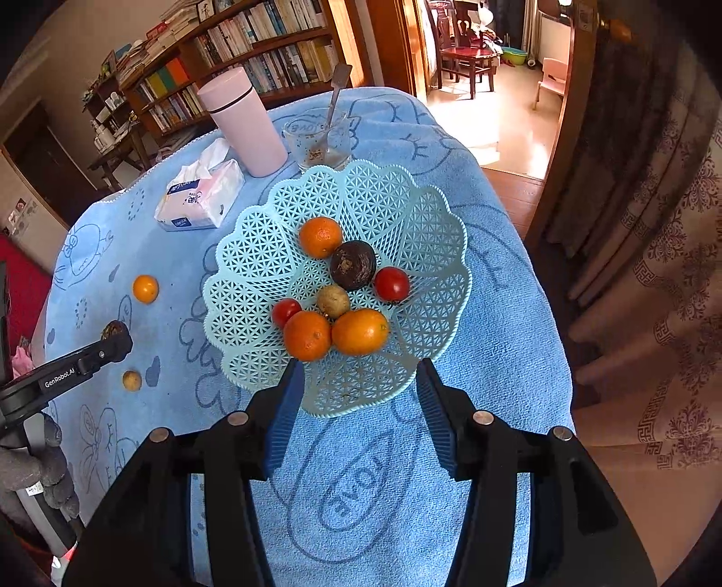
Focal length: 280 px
Could you check if the spot at pixel [379, 387] is closer to the camera than 8.2 centimetres?
Nope
Which of the two, the spot at pixel [218, 231] or the spot at pixel [300, 139], is further from the camera?
The spot at pixel [218, 231]
farther from camera: the spot at pixel [489, 206] or the spot at pixel [446, 111]?
The spot at pixel [446, 111]
Less than 40 centimetres from the camera: is that where the spot at pixel [325, 421] is?
Yep
Checking: how far is the spot at pixel [400, 305] from my camera right now?
22.4 centimetres
How much is the distance from the spot at pixel [379, 387] to the spot at pixel [446, 111]?
222.3 centimetres
